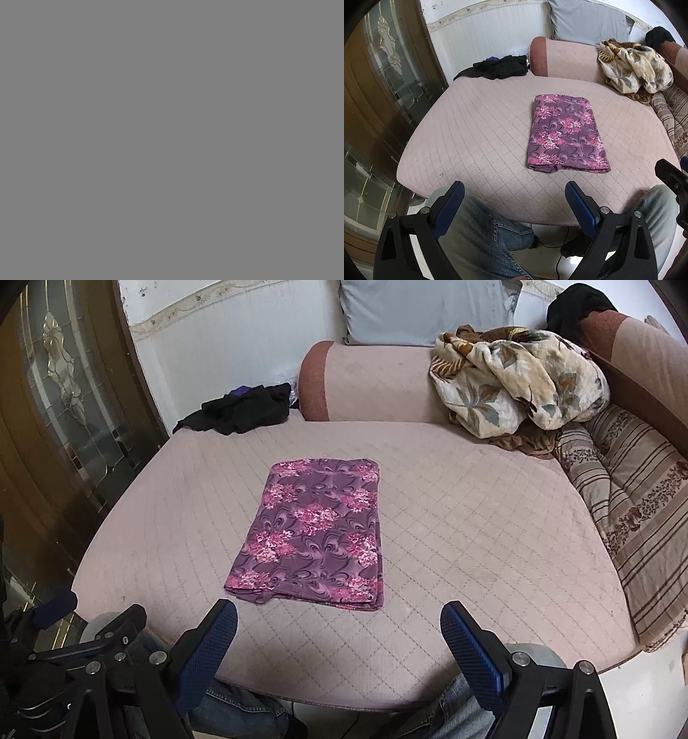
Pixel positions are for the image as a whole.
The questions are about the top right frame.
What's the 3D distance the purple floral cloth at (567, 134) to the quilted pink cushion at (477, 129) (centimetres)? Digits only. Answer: 30.2
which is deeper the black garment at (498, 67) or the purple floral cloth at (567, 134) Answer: black garment
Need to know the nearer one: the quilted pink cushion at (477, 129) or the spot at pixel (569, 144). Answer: spot at pixel (569, 144)
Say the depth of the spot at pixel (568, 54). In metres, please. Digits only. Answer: 0.594
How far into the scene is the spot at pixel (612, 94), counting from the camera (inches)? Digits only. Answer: 21.2
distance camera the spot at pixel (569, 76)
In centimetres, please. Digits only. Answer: 67.2
